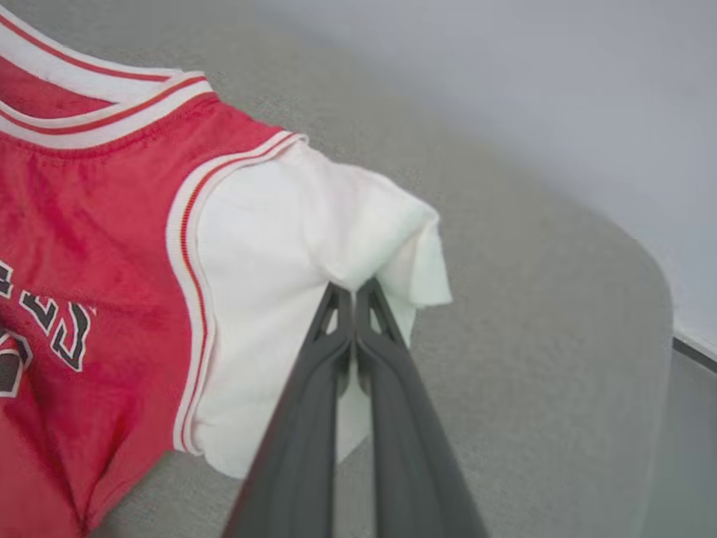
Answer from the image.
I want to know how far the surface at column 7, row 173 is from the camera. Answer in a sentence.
The estimated depth of the surface at column 7, row 173 from the camera is 22.1 cm.
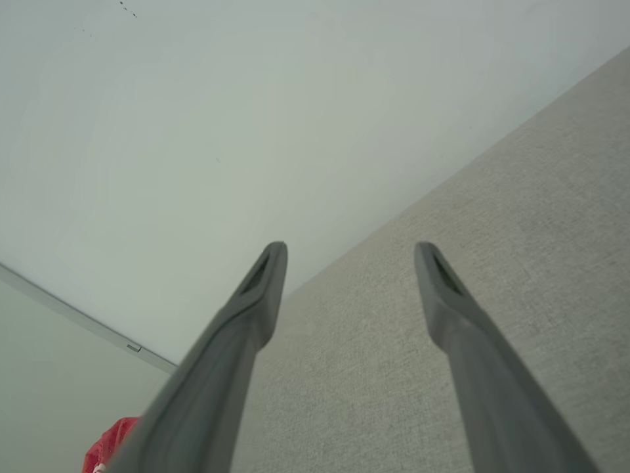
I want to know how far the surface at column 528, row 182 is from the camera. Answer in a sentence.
The estimated depth of the surface at column 528, row 182 from the camera is 28.3 cm.
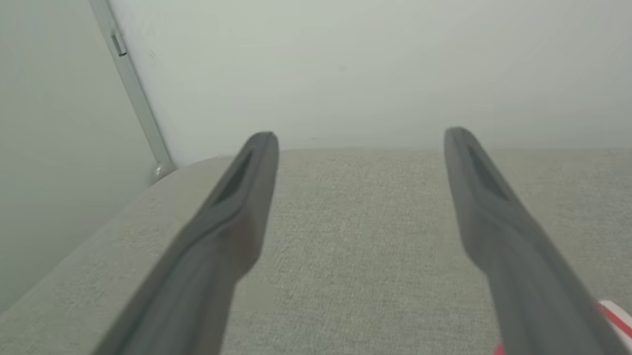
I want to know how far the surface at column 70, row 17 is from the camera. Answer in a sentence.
The estimated depth of the surface at column 70, row 17 from the camera is 58.4 cm.
